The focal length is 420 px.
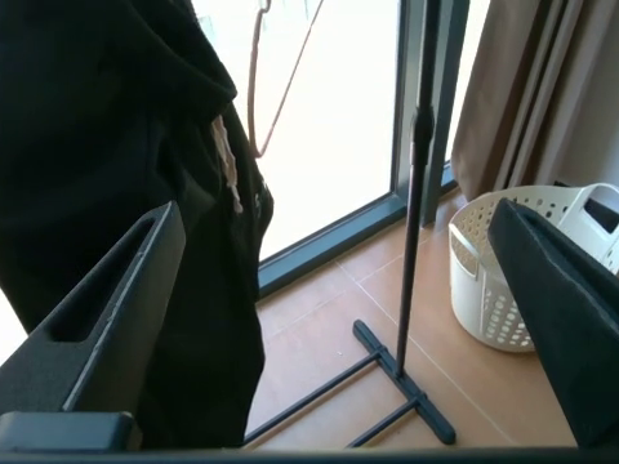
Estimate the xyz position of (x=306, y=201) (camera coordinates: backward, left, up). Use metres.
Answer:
(-1.431, 0.011, 0.102)

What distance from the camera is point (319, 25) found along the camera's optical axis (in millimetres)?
1102

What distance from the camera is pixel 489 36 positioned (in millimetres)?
1148

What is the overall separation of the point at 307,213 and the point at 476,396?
76.4cm

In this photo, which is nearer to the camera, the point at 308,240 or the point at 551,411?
the point at 551,411

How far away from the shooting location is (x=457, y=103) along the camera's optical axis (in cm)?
141.8

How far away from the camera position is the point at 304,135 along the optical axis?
4.185 feet

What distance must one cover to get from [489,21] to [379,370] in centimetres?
101.6

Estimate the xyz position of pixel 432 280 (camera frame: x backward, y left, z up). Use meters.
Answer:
(-1.406, -0.411, -0.163)

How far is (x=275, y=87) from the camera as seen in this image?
1.136 metres

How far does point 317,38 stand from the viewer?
1.120 meters

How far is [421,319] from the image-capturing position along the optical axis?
131.3 centimetres

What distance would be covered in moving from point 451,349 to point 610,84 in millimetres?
920

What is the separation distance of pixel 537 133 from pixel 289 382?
103.9cm

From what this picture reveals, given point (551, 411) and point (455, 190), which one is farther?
point (455, 190)

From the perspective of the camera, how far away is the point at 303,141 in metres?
1.288

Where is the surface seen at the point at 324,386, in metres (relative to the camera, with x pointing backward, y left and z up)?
(-1.186, -0.042, -0.437)

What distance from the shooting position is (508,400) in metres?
1.122

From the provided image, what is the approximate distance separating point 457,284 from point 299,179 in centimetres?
57.7

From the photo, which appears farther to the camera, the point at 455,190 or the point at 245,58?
the point at 455,190

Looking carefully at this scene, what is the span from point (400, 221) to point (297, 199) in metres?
0.438
